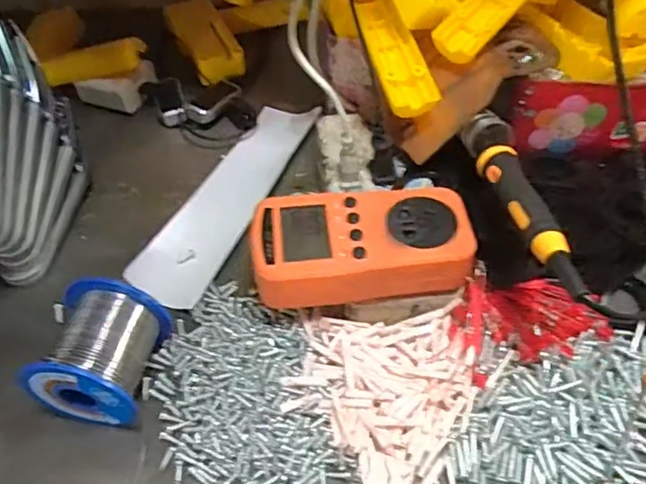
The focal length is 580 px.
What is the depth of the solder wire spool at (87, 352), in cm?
33.6
